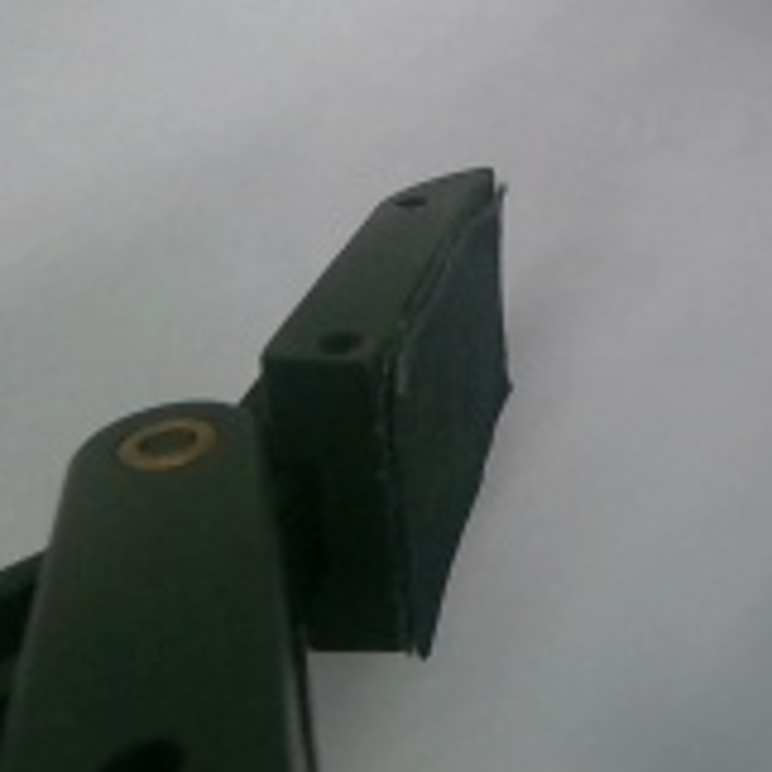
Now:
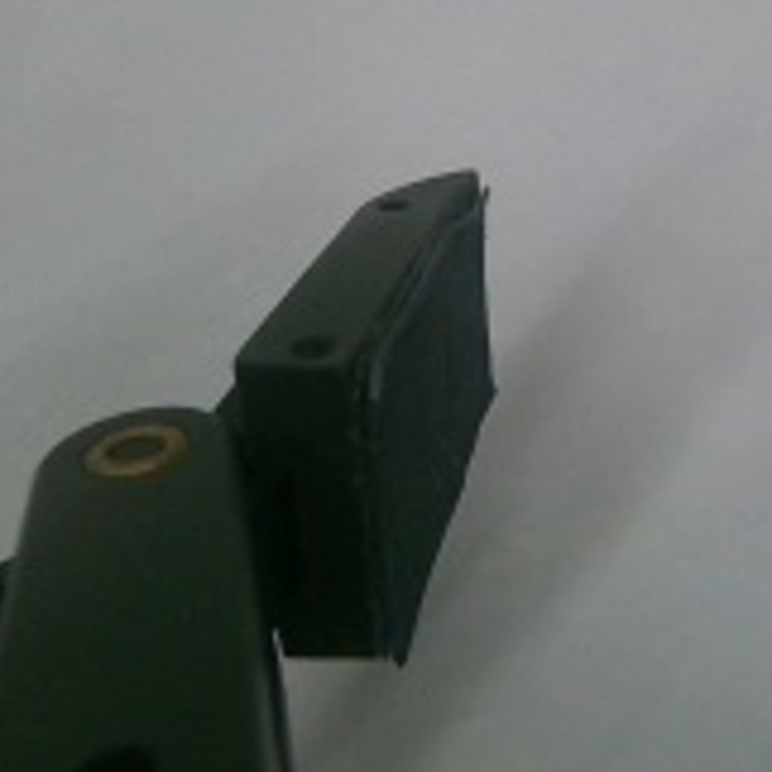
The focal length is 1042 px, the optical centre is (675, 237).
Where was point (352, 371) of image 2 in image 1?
on the gripper
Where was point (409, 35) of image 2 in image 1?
out of view
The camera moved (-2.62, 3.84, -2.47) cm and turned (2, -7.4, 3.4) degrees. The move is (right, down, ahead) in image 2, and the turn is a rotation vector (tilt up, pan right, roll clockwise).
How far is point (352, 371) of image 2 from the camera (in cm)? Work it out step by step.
Match in image 1: it moves with the camera, so can't triangulate
Depth by eye ≈ 6.8 cm
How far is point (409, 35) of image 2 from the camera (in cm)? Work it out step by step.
Match in image 1: out of view, so can't triangulate
Depth by eye ≈ 15.1 cm
